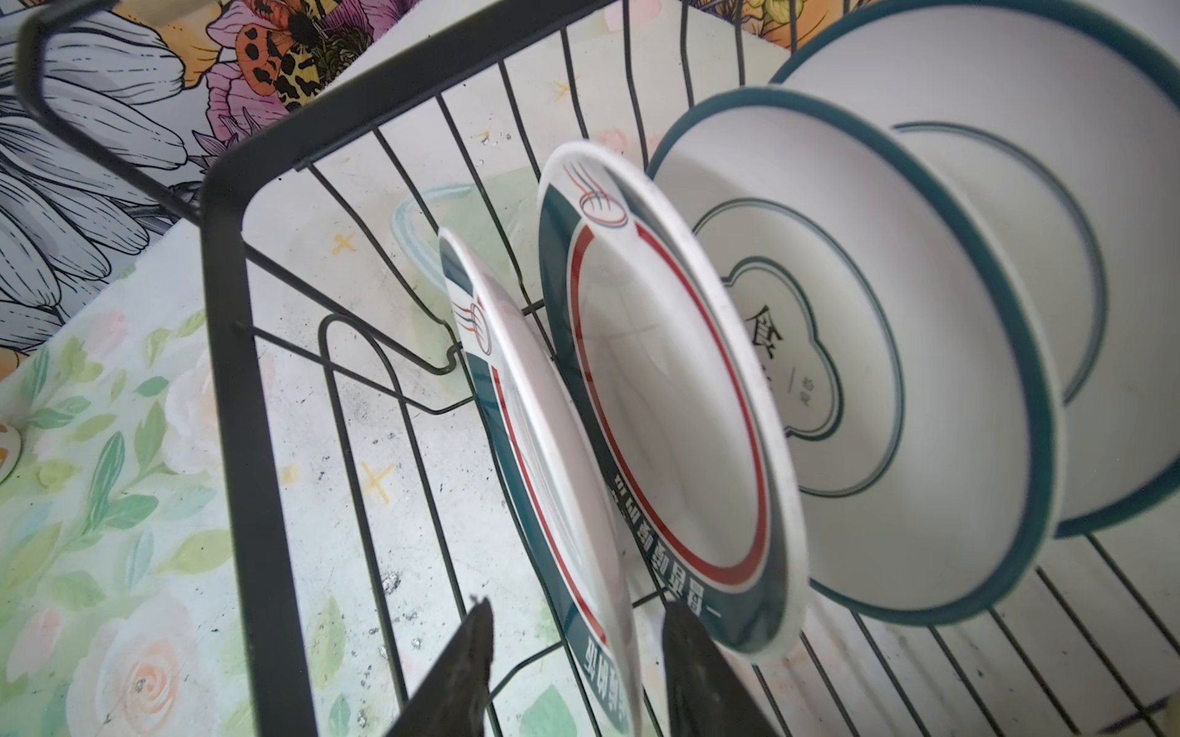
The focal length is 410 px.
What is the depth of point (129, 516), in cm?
29.0
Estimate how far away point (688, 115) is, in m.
0.135
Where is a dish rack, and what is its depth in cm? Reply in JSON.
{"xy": [473, 47], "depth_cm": 14.5}
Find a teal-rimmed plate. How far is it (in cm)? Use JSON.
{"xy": [879, 298], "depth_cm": 10.7}
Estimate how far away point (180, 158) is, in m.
0.398
